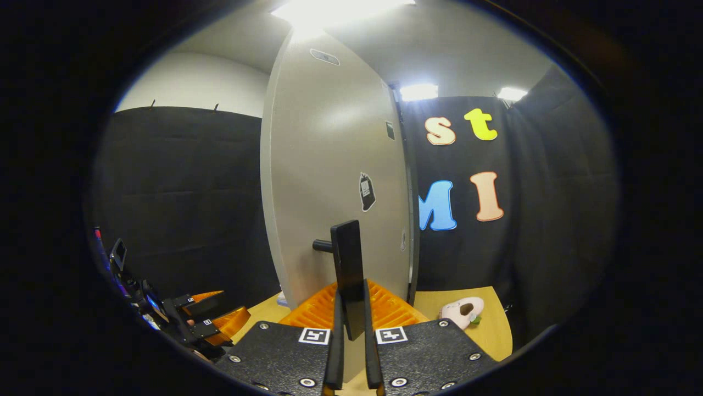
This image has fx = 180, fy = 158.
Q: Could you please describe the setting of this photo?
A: It is an indoor space with dark curtains, bright ceiling lights and colourful letters hanging at the back.
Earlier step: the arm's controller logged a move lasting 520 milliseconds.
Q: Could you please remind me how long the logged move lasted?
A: 520 milliseconds
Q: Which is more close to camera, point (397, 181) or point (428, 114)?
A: point (397, 181)
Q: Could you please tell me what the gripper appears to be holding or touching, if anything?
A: It appears to be at a black handle on a tall, light grey door-like panel.
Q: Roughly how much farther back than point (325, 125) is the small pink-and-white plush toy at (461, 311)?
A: ~27.3cm
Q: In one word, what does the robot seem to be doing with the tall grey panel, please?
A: Opening
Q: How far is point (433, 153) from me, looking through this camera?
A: ~85.9cm
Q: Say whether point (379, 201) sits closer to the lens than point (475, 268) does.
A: yes
